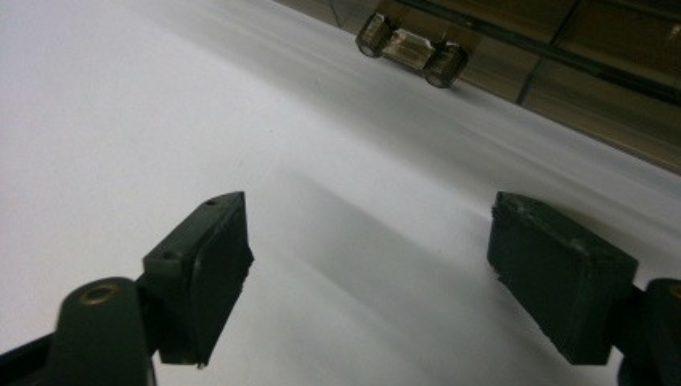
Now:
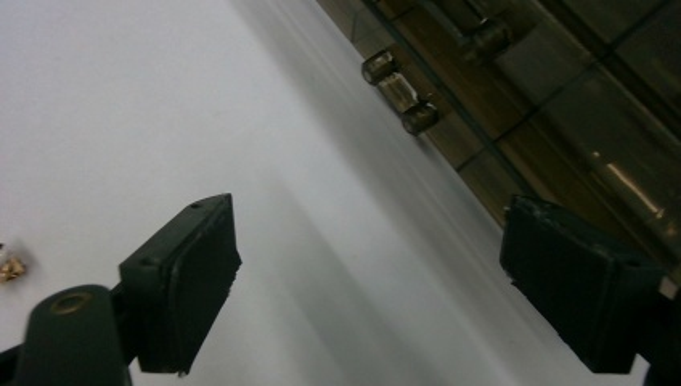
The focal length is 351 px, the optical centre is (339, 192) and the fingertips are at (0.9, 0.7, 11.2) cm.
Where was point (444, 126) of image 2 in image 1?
[477, 59]
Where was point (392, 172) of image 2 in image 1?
[442, 139]
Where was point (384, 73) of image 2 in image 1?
[384, 37]
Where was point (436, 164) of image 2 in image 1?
[488, 108]
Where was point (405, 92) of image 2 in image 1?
[416, 47]
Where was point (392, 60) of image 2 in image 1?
[385, 19]
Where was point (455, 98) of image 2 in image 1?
[475, 20]
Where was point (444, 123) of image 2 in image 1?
[476, 57]
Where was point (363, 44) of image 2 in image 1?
[352, 22]
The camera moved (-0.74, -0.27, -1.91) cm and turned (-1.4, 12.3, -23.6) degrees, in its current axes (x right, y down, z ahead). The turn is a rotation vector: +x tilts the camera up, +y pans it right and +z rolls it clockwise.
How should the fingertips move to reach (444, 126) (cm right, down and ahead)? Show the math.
Same point in image 1: (477, 59)
Lens distortion: small
Without the rotation = (477, 59) rotated by (1.4, -12.3, 23.6) degrees = (438, 107)
Disparity in y = 107 - 126 = -19 px
Pixels from centre = 107 - 192 = -85 px
Depth = (focal length * move down - pixels from centre * move ahead) / disparity = (351 * (-0.27) - (-85) * (-1.91)) / (-19) = (-94.77 - 162.35) / (-19) = -257.12 / (-19) = 13.5 cm
Right of the camera = (x - centre x) * depth / focal length = (444 - 339) * 13.5 / 351 = 4.0 cm
Down from the camera = (y - centre y) * depth / focal length = (126 - 192) * 13.5 / 351 = -2.5 cm
Offset = (right, down, depth) - fingertips = (4.0, -2.5, 13.5) - (0.9, 0.7, 11.2) = (3.1, -3.2, 2.3) cm
Between the fingers? no
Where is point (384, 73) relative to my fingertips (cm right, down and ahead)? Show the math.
Same point in image 1: (384, 37)
Lens distortion: small
Without the rotation = (384, 37) rotated by (1.4, -12.3, 23.6) degrees = (370, 46)
Disparity in y = 46 - 73 = -27 px
Pixels from centre = 46 - 192 = -146 px
Depth = (focal length * move down - pixels from centre * move ahead) / disparity = (351 * (-0.27) - (-146) * (-1.91)) / (-27) = (-94.77 - 278.86) / (-27) = -373.63 / (-27) = 13.8 cm
Right of the camera = (x - centre x) * depth / focal length = (384 - 339) * 13.8 / 351 = 1.8 cm
Down from the camera = (y - centre y) * depth / focal length = (73 - 192) * 13.8 / 351 = -4.7 cm
Offset = (right, down, depth) - fingertips = (1.8, -4.7, 13.8) - (0.9, 0.7, 11.2) = (0.9, -5.4, 2.6) cm
Between the fingers? no
